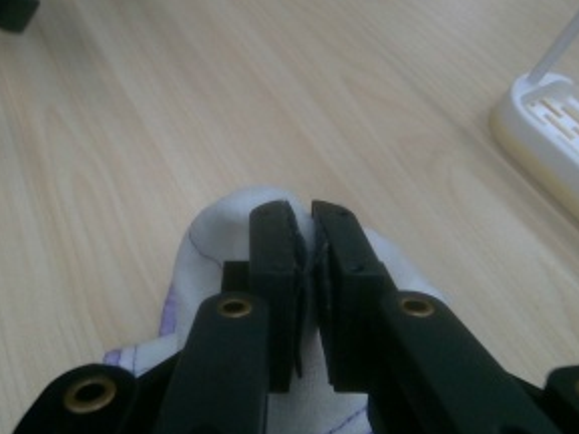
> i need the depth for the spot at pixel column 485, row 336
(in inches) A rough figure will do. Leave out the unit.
8
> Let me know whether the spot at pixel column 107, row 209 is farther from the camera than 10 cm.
yep
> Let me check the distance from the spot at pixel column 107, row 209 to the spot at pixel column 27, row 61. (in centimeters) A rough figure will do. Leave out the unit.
11
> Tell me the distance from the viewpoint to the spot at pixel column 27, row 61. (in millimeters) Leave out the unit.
236
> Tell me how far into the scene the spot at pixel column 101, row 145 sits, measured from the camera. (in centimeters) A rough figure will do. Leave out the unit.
22
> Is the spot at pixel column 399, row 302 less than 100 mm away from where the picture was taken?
yep
